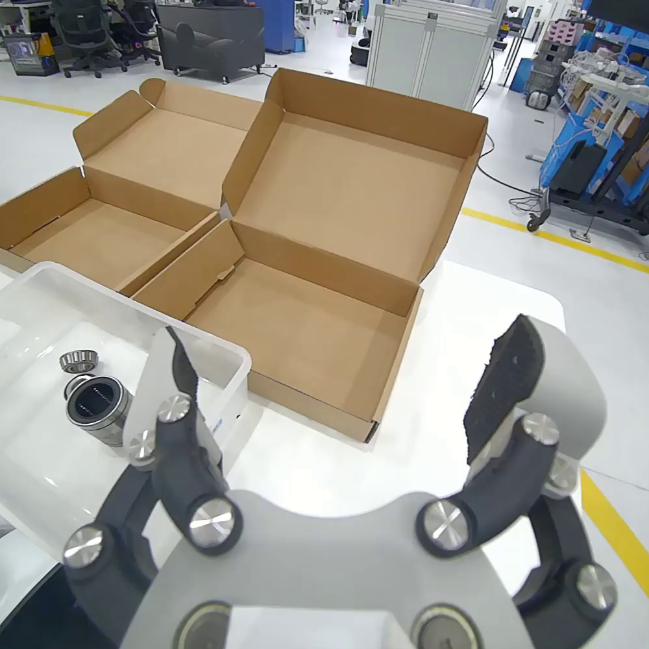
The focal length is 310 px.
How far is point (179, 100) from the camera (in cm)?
61.9
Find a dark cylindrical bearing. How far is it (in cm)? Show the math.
Location: (98, 403)
Edge pixels: (91, 434), (104, 376)
Span in pixels = √((104 − 91)² + (434 − 376)²) = 59 px
Real span ≈ 5.5 cm
Depth = focal length × real span ÷ span in pixels = 310 × 5.5 ÷ 59 = 28.9 cm
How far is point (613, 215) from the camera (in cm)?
187.8
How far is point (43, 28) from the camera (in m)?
2.703
